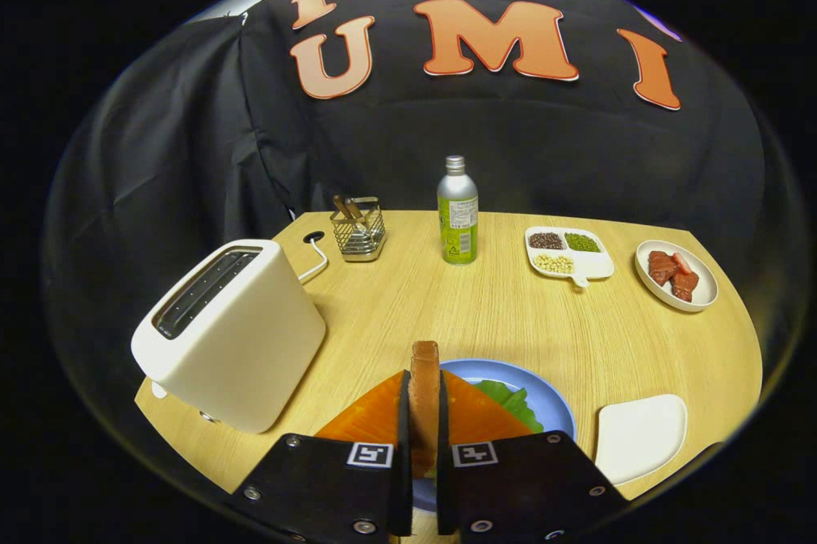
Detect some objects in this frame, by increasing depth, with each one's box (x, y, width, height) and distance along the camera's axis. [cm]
- white toaster: [131, 240, 195, 193]; 18.1 cm
- blue plate: [413, 359, 163, 154]; 20.8 cm
- green lettuce leaf: [475, 380, 69, 53]; 22.0 cm
- green bottle: [437, 155, 41, 110]; 37.6 cm
- white divided plate: [525, 226, 89, 61]; 39.2 cm
- metal wire basket: [330, 196, 56, 66]; 46.1 cm

